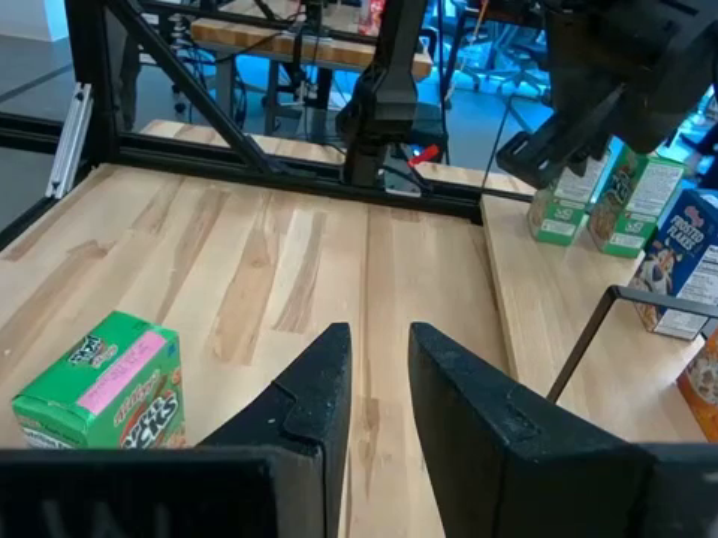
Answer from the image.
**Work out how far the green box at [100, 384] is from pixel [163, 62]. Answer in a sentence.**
The distance from the green box at [100, 384] to pixel [163, 62] is 50.2 centimetres.

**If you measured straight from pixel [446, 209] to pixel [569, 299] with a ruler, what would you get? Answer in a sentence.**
A string stretched from pixel [446, 209] to pixel [569, 299] would measure 24.7 centimetres.

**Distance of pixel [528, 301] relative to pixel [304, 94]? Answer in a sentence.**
The real-world distance between pixel [304, 94] and pixel [528, 301] is approximately 239.2 centimetres.

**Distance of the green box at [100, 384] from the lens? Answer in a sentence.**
Measured from the camera, the green box at [100, 384] is 22.8 centimetres away.

